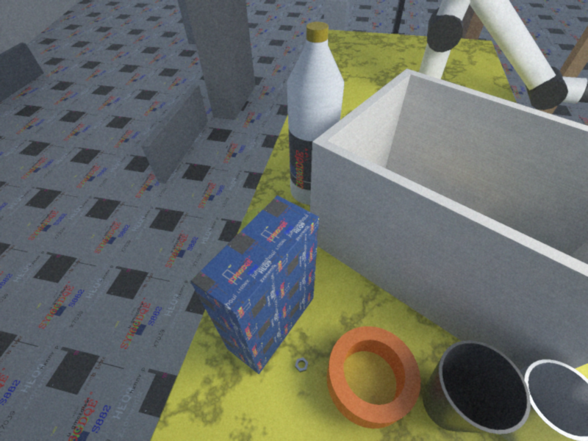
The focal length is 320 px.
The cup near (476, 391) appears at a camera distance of 39.9 cm.
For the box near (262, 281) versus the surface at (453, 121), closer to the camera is the box near (262, 281).
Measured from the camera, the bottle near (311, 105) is 47.4 cm away.
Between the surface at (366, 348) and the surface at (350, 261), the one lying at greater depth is the surface at (350, 261).
